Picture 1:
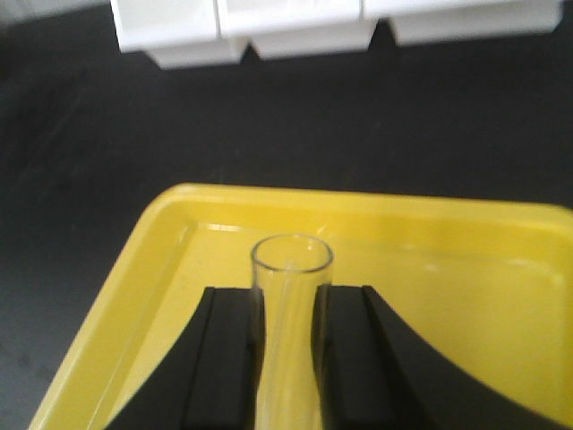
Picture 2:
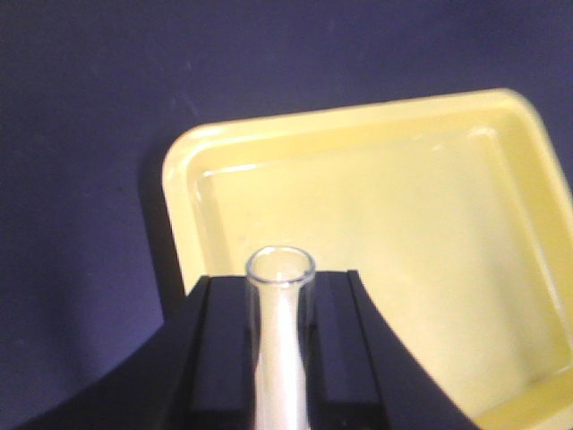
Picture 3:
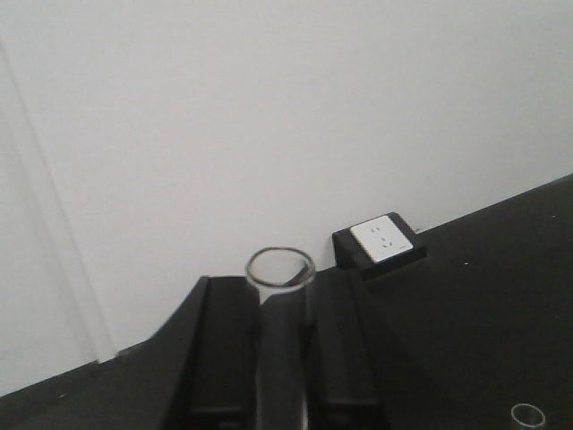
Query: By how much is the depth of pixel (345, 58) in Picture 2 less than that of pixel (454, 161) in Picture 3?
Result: 22.0 inches.
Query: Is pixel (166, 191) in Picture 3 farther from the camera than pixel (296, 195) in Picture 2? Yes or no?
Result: Yes.
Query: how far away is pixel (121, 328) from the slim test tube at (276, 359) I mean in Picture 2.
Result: 7.5 inches.
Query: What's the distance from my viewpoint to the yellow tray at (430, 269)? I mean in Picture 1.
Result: 11.1 inches.
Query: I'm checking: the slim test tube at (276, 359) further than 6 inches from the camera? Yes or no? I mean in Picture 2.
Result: No.
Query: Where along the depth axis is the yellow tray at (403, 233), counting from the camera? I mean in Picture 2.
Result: 14.0 inches.
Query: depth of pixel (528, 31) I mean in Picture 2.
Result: 18.6 inches.
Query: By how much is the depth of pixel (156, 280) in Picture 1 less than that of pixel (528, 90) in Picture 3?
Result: 24.4 inches.
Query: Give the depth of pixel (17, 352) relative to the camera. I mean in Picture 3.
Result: 25.9 inches.
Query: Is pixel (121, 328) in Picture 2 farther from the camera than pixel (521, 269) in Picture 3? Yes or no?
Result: No.
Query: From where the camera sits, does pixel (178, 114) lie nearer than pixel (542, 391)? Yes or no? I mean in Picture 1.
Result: No.
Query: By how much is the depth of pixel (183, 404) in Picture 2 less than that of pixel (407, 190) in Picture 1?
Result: 10.0 inches.
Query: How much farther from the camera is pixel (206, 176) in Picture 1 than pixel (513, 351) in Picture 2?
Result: 2.7 inches.
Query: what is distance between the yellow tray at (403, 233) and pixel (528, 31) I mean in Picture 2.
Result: 11.5 inches.
